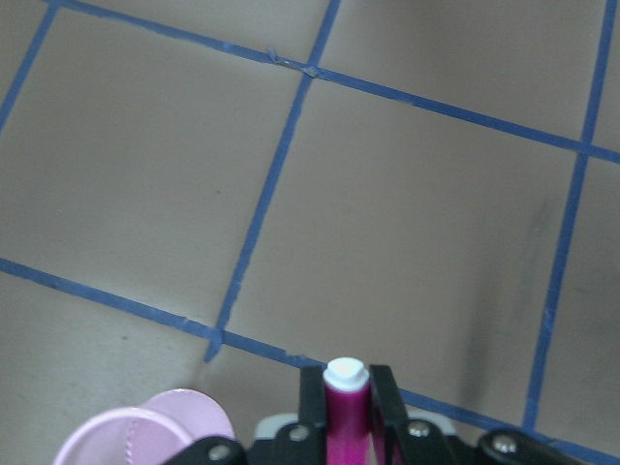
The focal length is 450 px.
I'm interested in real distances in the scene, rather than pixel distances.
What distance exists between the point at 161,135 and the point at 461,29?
0.282m

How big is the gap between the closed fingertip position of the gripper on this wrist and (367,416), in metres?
0.030

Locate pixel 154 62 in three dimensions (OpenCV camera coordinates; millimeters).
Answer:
(-141, -152, 402)

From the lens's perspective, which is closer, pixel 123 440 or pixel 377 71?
pixel 123 440

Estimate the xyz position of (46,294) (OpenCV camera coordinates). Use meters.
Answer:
(-0.216, 0.051, 0.365)

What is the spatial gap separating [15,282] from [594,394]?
46.7 cm

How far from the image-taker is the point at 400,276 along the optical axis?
363 millimetres

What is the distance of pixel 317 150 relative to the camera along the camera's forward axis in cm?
38.5

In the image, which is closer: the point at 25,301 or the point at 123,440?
the point at 123,440

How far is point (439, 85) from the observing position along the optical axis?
1.293 feet

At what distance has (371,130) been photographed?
38.7cm

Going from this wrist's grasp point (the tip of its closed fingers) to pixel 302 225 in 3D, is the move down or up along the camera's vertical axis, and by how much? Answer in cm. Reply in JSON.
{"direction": "up", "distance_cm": 6.4}

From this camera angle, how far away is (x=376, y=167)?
381 mm

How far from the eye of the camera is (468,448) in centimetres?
10.4

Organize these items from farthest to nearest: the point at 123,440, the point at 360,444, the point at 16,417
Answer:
the point at 16,417, the point at 123,440, the point at 360,444

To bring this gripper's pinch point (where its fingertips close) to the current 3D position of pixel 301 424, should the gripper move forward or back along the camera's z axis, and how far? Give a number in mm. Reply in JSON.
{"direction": "back", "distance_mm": 43}

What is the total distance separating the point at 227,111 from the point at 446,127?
19.0 cm

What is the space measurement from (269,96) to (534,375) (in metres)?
0.314

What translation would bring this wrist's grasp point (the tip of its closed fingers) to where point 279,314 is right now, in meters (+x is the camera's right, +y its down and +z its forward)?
(-0.038, 0.008, 0.199)

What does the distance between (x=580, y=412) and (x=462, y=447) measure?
30.4cm

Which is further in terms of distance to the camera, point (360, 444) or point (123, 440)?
point (123, 440)

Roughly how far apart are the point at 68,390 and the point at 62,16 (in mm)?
331

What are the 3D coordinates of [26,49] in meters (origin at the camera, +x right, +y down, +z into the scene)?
(-0.260, -0.166, 0.407)

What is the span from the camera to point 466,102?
0.391 meters

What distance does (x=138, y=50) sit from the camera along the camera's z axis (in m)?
0.405

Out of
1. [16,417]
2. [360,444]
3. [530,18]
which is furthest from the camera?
[530,18]

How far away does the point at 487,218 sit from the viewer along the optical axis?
0.371m
